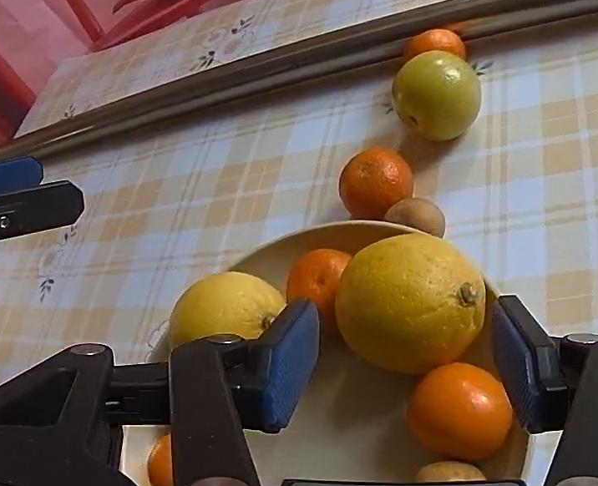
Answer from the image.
So how far away from us is the point at <531, 297> in this picture? In cm, please. Format: JSON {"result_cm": 25.3}
So how much further back is the point at <367, 164> than the point at <470, 456>, then? In cm, please. Format: JSON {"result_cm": 9.4}
For the log: distance between the point at <362, 273> and the point at <470, 456>? In cm, please. Format: JSON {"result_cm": 8.0}
At what distance from the camera does the point at <532, 392> appear? In cm, please. Format: JSON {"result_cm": 9.3}
Measure how far the point at <62, 405> and the point at <367, 164> are from each other. In cm, please. Format: JSON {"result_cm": 23.8}
Which object has the greater depth, the point at <62, 405> or the point at <362, 273>? Format: JSON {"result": "point at <362, 273>"}
I'd like the distance from the camera to the point at <585, 206>. In cm, please. Format: JSON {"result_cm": 26.1}
